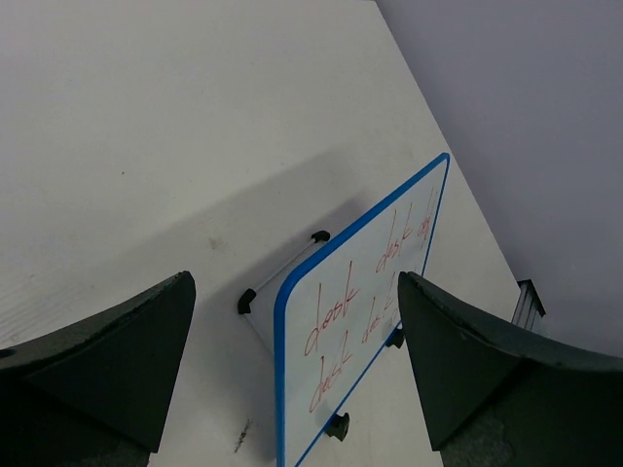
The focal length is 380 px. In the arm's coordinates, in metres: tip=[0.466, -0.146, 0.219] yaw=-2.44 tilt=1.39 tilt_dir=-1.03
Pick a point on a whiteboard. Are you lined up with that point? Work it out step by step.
Whiteboard: at (336, 315)
Where the gripper would land if lowered vertically: (129, 342)
Gap right in the picture: about 0.110 m
Gap up in the picture: about 0.021 m
Picture right, in the arm's axes = (cos(yaw), sin(yaw)) = (cos(-2.44), sin(-2.44)) = (-0.764, -0.645)
Picture up, in the arm's axes = (-sin(yaw), cos(yaw)) = (0.645, -0.764)
Move = gap right * picture right + gap up * picture up = 0.110 * (-0.764, -0.645) + 0.021 * (0.645, -0.764) = (-0.070, -0.087) m
Goal = tip + move = (0.466, -0.146) + (-0.070, -0.087) = (0.396, -0.233) m
Length of the move = sqrt((-0.070)^2 + (-0.087)^2) = 0.112 m
Lined up (within 0.02 m)? 0.112 >= 0.02, so no
